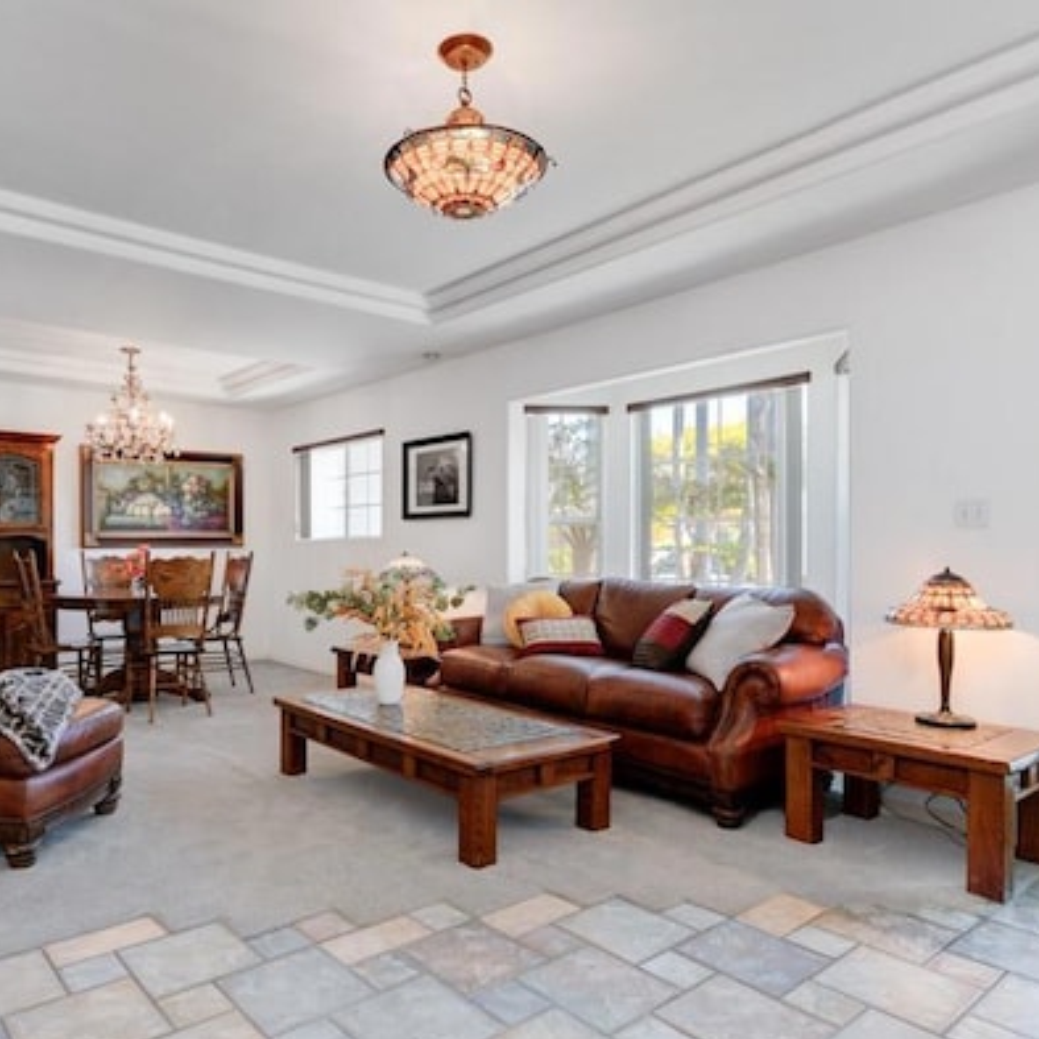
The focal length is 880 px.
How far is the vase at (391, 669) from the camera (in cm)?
389.8
